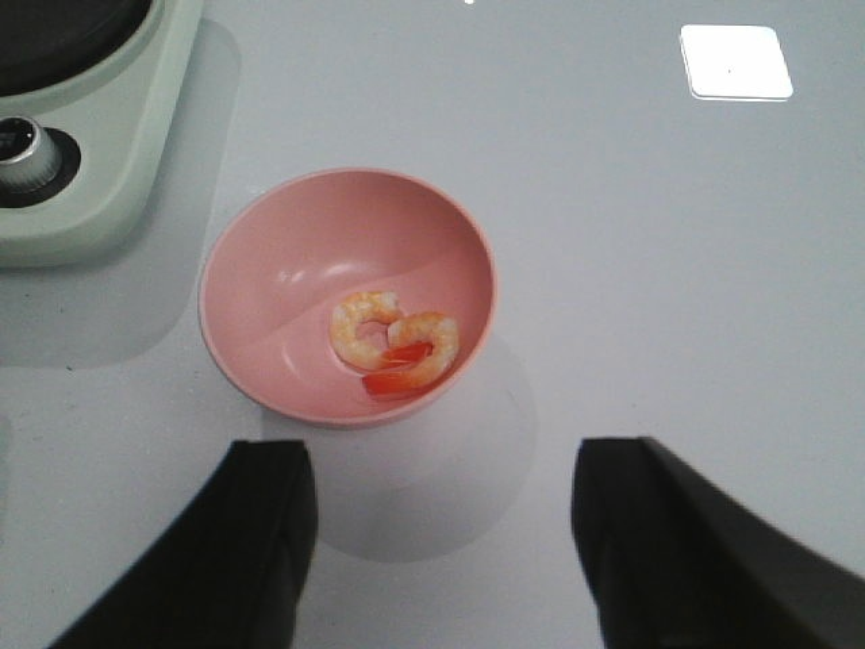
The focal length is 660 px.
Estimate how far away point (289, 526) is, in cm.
9.1
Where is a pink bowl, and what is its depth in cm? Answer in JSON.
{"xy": [329, 235], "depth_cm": 35.0}
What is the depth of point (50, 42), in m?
0.353
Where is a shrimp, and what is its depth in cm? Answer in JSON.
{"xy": [434, 327], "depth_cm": 33.4}
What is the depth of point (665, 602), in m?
0.079
